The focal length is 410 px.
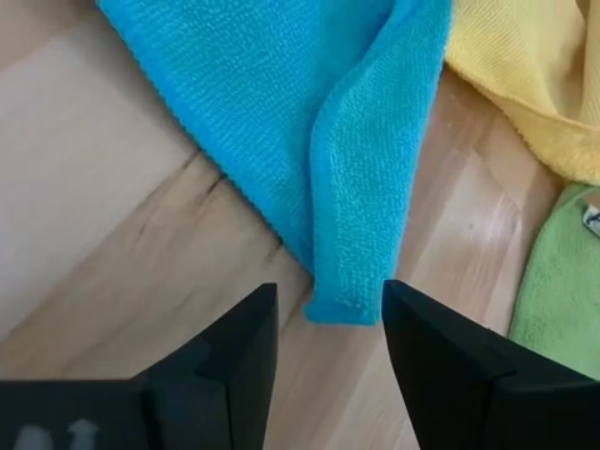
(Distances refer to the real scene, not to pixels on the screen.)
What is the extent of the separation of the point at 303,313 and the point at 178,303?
0.039 metres

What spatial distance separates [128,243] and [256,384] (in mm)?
50

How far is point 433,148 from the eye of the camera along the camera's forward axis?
0.574 feet

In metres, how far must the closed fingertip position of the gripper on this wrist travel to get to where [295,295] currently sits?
0.017

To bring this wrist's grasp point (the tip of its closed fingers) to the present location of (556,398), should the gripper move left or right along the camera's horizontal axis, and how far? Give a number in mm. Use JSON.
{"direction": "right", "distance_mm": 21}

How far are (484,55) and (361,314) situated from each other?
0.143 meters

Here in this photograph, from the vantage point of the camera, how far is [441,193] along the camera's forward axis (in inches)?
6.78

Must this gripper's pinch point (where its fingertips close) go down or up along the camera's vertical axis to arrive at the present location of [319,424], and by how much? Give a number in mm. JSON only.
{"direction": "down", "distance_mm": 39}

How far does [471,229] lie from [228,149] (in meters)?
0.116

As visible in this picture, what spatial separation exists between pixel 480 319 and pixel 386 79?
0.105 metres

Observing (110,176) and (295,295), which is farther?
(295,295)

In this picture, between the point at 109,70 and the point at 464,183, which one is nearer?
the point at 109,70

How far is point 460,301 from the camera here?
0.166 meters

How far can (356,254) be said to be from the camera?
0.411 ft

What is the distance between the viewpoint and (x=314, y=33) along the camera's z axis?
137 millimetres

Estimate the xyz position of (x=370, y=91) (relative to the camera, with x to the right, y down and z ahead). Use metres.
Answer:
(0.024, -0.046, 0.139)

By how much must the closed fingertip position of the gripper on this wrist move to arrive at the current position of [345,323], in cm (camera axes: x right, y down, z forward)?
(0.6, 1.0, 1.6)

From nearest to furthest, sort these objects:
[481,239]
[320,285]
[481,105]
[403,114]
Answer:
1. [320,285]
2. [403,114]
3. [481,239]
4. [481,105]

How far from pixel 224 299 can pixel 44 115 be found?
0.064 m

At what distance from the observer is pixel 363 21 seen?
0.488ft

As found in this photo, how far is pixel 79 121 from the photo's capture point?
0.100m

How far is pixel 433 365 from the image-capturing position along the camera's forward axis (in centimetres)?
7.6

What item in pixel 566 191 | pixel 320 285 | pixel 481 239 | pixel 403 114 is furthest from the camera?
pixel 566 191

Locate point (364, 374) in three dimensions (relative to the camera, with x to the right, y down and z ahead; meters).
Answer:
(0.021, 0.049, 0.132)

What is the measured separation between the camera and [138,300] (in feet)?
0.325

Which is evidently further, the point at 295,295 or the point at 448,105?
the point at 448,105

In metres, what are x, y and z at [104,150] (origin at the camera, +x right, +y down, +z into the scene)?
(-0.050, -0.019, 0.102)
